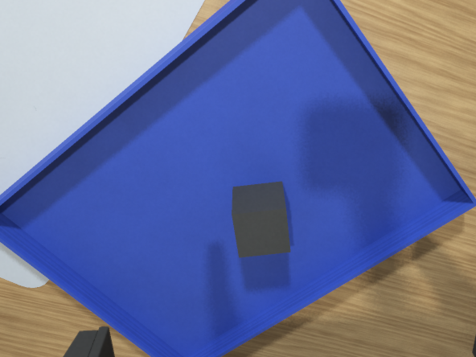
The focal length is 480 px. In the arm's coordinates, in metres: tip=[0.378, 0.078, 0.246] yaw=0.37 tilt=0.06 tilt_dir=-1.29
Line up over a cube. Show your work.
Cube: at (260, 219)
Going straight down, the gripper lands at: (266, 100)
Gap right in the image ≈ -0.007 m
Gap up in the image ≈ -0.062 m
Image right, in the arm's axes = (cos(yaw), sin(yaw)) = (cos(0.37), sin(0.37)) = (0.932, 0.362)
Image up, in the arm's axes = (-sin(yaw), cos(yaw)) = (-0.362, 0.932)
Move = gap right × image right + gap up × image up = -0.007 × (0.932, 0.362) + (-0.062) × (-0.362, 0.932) = (0.016, -0.060) m
New position = tip + move = (0.378, 0.078) + (0.016, -0.060) = (0.394, 0.018) m
Distance to move = √(0.016² + (-0.060)²) = 0.062 m
Lined up before the move (within 0.02 m)? 0.062 ≥ 0.02, so no
